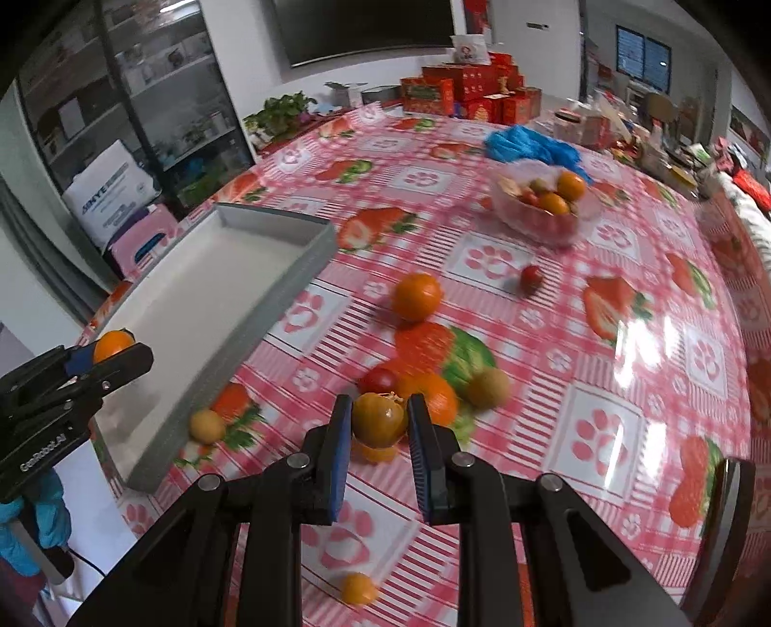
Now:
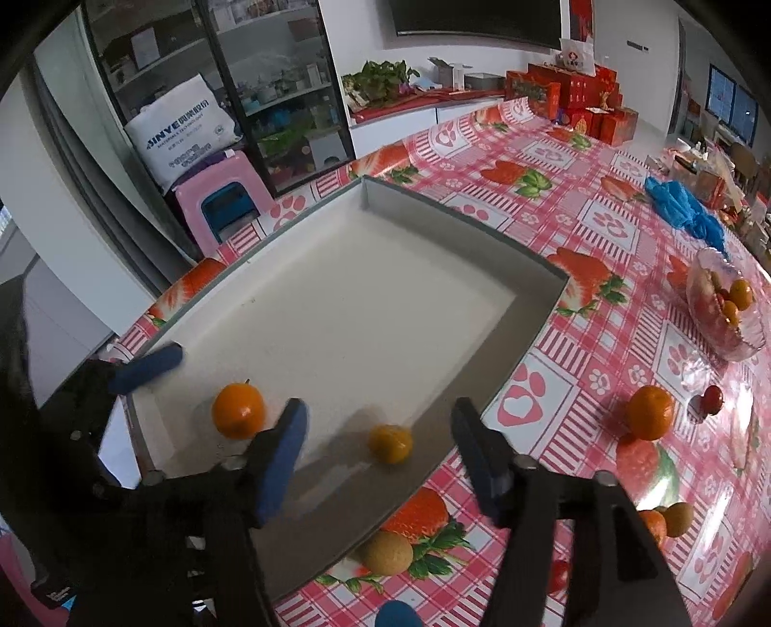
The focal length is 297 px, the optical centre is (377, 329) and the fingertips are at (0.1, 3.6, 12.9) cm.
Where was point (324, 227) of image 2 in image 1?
[196, 245]
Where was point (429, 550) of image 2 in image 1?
[238, 427]
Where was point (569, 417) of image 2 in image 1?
[342, 318]
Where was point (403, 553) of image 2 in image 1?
[219, 431]
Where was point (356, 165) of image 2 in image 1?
[216, 197]
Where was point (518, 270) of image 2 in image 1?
[305, 234]
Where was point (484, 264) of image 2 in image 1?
[288, 238]
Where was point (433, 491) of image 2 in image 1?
[239, 384]
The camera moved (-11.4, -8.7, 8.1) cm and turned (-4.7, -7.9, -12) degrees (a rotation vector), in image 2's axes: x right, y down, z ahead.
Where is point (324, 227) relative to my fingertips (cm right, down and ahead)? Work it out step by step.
Same point in image 1: (196, 245)
Lens distortion: too large to triangulate
Estimated depth ~ 26.9 cm
Right of the camera ~ -5.1 cm
Down from the camera ~ -9.8 cm
From the fingertips = (right, down, depth) - fingertips = (-5.1, -9.8, 26.9) - (0.1, 3.6, 12.9) = (-5.2, -13.4, 14.0) cm
Would closing now pinch that exact spot? no
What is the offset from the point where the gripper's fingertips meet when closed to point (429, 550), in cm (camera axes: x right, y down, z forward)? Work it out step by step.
Same point in image 1: (238, 427)
Lens distortion: too large to triangulate
Estimated depth ~ 12.9 cm
Right of the camera ~ 2.8 cm
Down from the camera ~ 12.2 cm
From the fingertips = (right, down, depth) - fingertips = (2.8, 12.2, 12.9) - (0.1, 3.6, 12.9) = (2.7, 8.6, 0.0) cm
Would closing now pinch that exact spot? no
